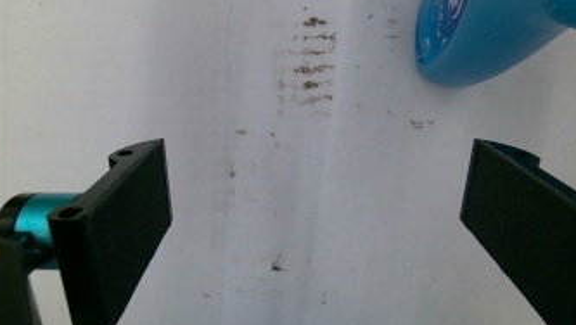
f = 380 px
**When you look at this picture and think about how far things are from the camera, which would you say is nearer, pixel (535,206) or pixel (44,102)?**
pixel (535,206)

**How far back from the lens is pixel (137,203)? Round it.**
3 inches

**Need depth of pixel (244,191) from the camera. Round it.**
11 inches

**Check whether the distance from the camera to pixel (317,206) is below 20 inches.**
yes

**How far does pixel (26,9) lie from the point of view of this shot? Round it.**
11 inches

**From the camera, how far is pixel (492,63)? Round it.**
7 inches

